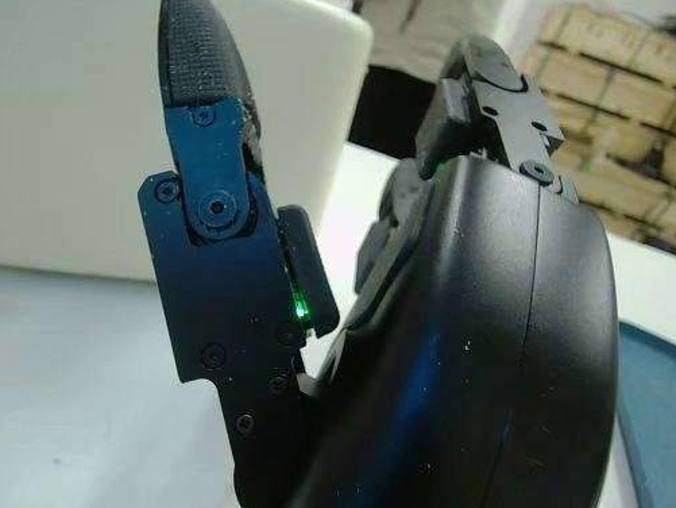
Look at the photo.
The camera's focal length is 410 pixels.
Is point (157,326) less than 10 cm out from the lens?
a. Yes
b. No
b.
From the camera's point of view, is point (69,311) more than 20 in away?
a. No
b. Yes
a.
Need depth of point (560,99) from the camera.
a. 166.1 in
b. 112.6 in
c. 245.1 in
b.
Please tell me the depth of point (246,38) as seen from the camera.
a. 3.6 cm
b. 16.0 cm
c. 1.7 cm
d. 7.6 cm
b.
